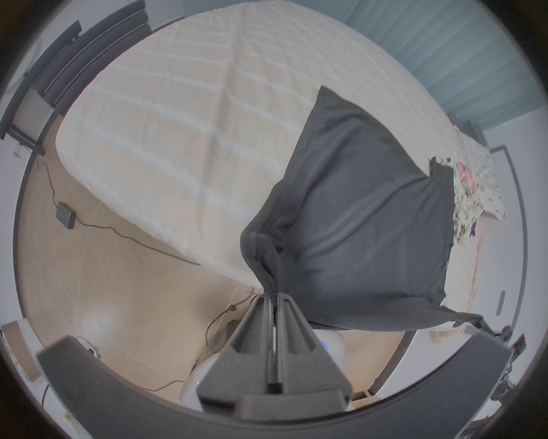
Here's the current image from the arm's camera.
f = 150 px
1. camera to the spot at pixel (267,192) distance pls
I need it in centimeters. Roughly is fine. Digits only.
19
2. camera to the spot at pixel (166,286) distance pls
I need it in centimeters. Roughly is fine. Digits only.
51
3. camera to the spot at pixel (170,176) distance pls
I need it in centimeters. Roughly is fine. Digits only.
16
4. camera to the spot at pixel (367,282) distance pls
I need it in centimeters. Roughly is fine. Digits only.
20
5. camera to the spot at pixel (270,189) distance pls
I need it in centimeters. Roughly is fine. Digits only.
19
6. camera to the spot at pixel (277,223) distance pls
I need it in centimeters. Roughly is fine. Digits only.
17
